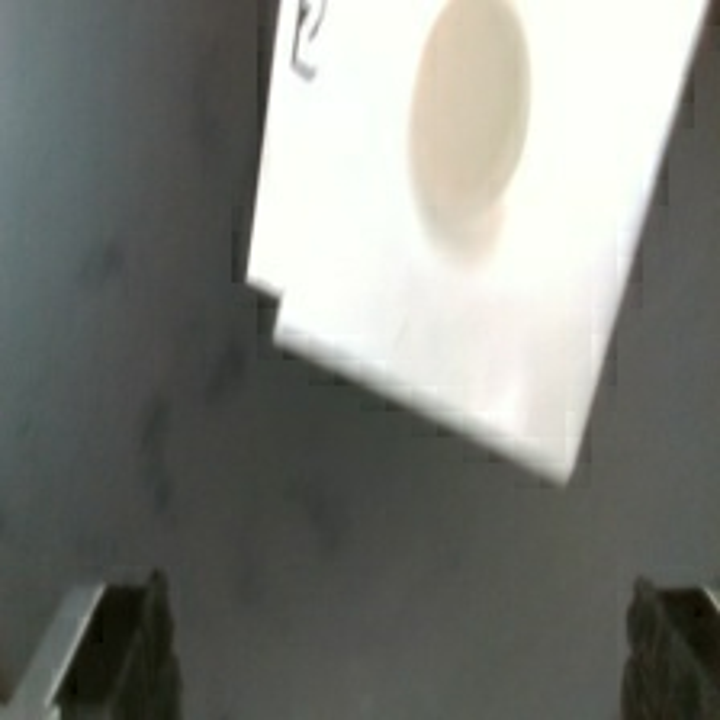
1. Check if the surface at (178,638) is closer to camera than the surface at (310,114).
A: Yes
B: No
B
2. How much distance separates the camera from the surface at (673,374)?
A: 751 mm
B: 158 mm
C: 447 mm
D: 266 mm
B
3. I need the actual distance from the surface at (393,400) to the surface at (261,602), not the on-screen one.
A: 31 mm
B: 62 mm
C: 16 mm
B
4. Farther one, the surface at (683,216) or the surface at (261,602)?
A: the surface at (683,216)
B: the surface at (261,602)
B
